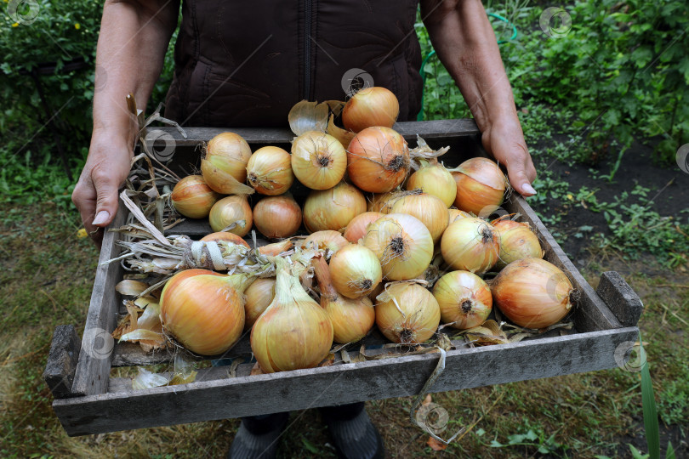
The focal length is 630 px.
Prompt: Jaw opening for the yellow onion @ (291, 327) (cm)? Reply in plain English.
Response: The width of the yellow onion @ (291, 327) is 7.1 centimetres.

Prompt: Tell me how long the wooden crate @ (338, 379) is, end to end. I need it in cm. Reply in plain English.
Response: In the real world, the longest dimension of the wooden crate @ (338, 379) is about 54.5 centimetres.

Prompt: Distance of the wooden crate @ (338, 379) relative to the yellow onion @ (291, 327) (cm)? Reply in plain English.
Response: The vector from the yellow onion @ (291, 327) to the wooden crate @ (338, 379) has a length of 6.2 centimetres.

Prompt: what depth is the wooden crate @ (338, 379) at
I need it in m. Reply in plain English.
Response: Along the camera's viewing axis, the wooden crate @ (338, 379) is 0.554 metres out.

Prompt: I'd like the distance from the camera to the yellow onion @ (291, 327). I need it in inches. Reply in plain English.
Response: Measured from the camera, the yellow onion @ (291, 327) is 21.5 inches away.

